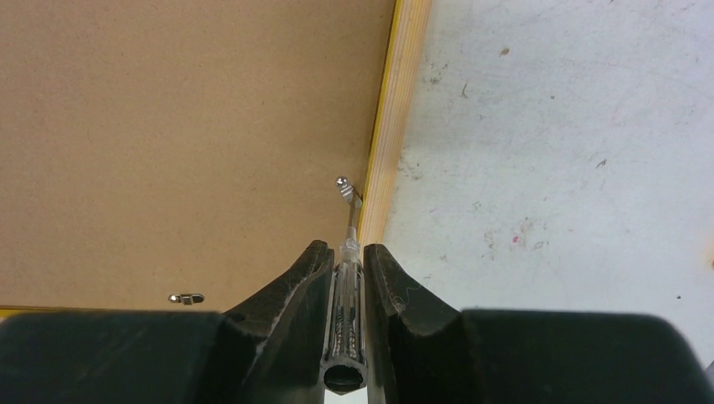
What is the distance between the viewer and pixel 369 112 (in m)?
0.20

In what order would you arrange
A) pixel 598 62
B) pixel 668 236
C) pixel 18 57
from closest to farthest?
1. pixel 18 57
2. pixel 598 62
3. pixel 668 236

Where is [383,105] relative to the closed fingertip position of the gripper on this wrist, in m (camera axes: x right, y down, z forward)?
(0.019, -0.070, 0.049)

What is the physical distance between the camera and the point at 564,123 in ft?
0.73

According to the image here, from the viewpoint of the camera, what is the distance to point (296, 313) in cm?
7.3

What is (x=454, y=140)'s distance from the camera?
22.2 cm

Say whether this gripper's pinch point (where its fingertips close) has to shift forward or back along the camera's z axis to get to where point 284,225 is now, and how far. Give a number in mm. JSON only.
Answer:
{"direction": "forward", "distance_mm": 83}

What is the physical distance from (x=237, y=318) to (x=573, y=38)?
22.3 cm

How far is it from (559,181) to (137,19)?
10.23 inches

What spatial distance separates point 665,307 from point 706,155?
145mm

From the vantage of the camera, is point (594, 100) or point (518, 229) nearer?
point (594, 100)

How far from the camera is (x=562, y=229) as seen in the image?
26.1cm

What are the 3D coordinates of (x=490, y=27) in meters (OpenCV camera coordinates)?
(0.072, -0.092, 0.192)

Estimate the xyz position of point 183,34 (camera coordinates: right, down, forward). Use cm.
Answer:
(-8.3, -8.1, 17.5)

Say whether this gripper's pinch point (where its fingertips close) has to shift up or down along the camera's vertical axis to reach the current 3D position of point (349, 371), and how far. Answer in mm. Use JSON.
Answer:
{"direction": "down", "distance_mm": 28}

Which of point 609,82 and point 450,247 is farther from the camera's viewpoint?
point 450,247

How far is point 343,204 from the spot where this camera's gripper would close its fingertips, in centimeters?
8.1

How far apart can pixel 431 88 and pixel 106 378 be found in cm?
20.3

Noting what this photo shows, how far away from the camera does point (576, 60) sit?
20.4 cm

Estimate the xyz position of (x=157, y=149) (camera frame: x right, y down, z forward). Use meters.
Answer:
(-0.109, -0.029, 0.201)

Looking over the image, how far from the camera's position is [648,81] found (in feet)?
0.70

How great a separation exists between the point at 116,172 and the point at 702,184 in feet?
1.25

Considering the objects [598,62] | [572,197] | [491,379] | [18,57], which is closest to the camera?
[491,379]

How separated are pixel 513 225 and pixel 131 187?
0.809 ft

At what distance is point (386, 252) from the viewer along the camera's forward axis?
123mm

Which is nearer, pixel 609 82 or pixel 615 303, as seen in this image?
pixel 609 82

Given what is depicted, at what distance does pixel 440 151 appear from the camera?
0.23 m
